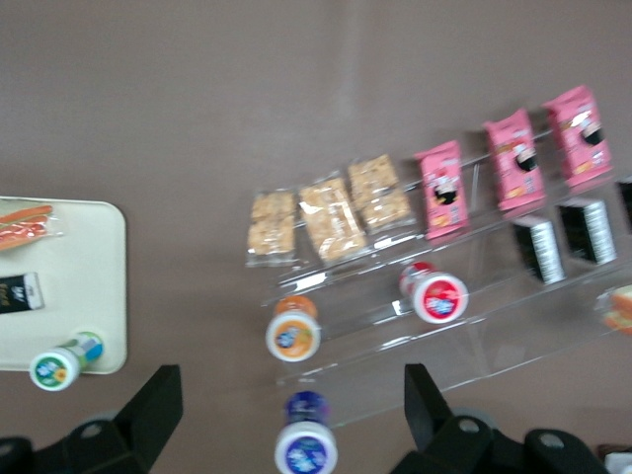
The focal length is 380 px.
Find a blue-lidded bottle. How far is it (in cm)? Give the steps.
Pixel: (306, 443)
Edge pixels: (280, 432), (332, 432)
Size in the image = 332 - 280 = 52 px
True size: about 5.1 cm
Distance from the camera = focal length * true size / size in the image = 380 * 5.1 / 52 = 37.3 cm
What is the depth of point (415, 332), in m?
0.594
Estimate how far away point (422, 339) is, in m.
0.596
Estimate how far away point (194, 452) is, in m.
0.611
